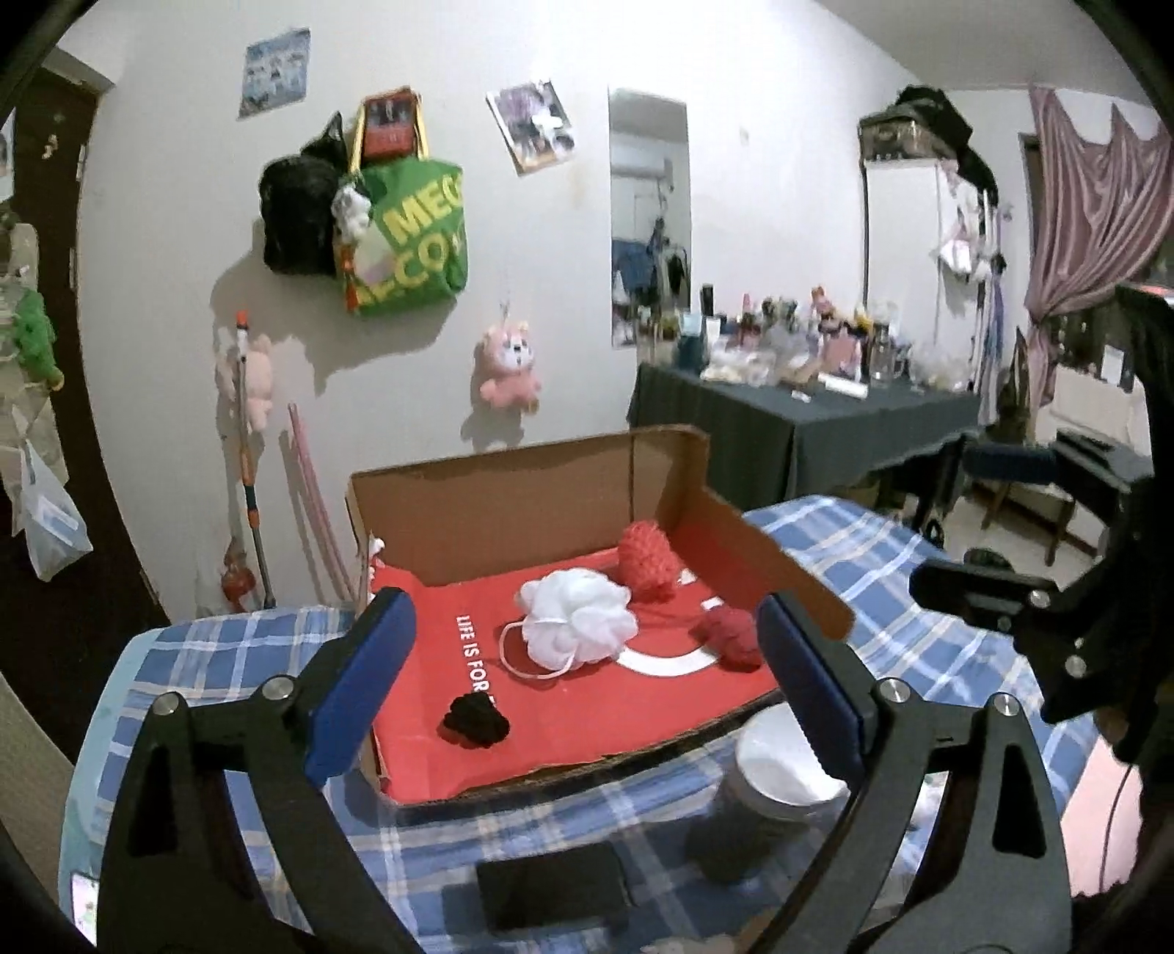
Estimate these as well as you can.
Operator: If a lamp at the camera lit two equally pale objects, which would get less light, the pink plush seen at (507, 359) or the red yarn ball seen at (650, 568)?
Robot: The pink plush.
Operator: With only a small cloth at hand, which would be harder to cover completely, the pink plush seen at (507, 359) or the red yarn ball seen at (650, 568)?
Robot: The pink plush.
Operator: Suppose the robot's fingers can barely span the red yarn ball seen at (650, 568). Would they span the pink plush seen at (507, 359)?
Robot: No.
